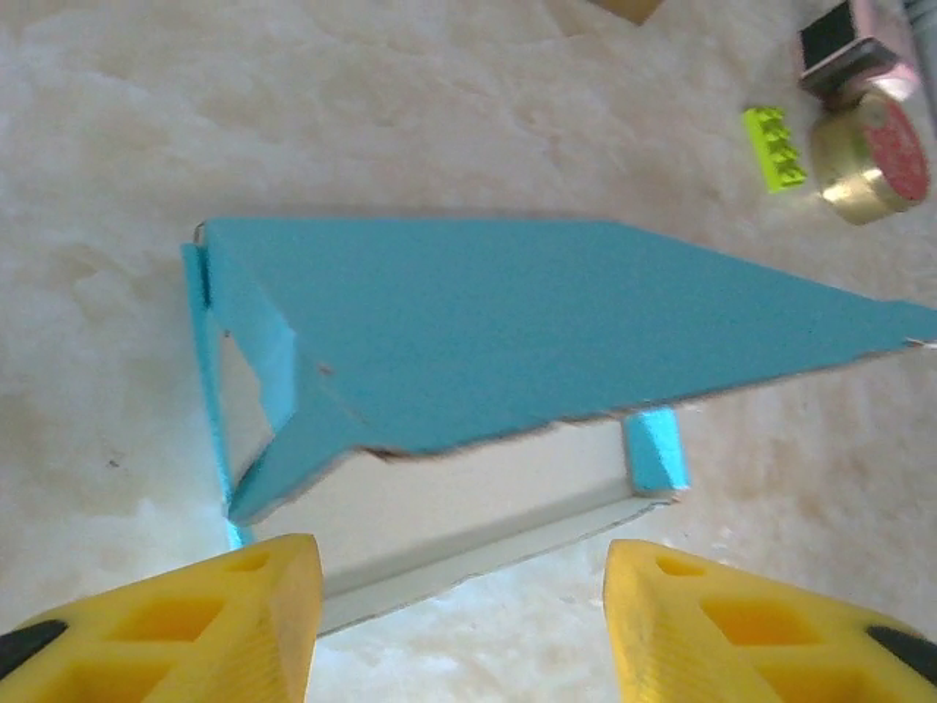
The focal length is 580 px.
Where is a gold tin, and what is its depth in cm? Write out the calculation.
Pixel: (870, 161)
Edge pixels: (842, 110), (893, 212)
Size in pixels = √((893 - 842)² + (212 - 110)²) = 114 px
Actual size ≈ 8.9 cm
Depth = focal length · actual size / size in pixels = 580 · 8.9 / 114 = 45.3 cm
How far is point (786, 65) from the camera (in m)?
0.47
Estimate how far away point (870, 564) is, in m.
0.38
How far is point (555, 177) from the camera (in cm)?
31.5
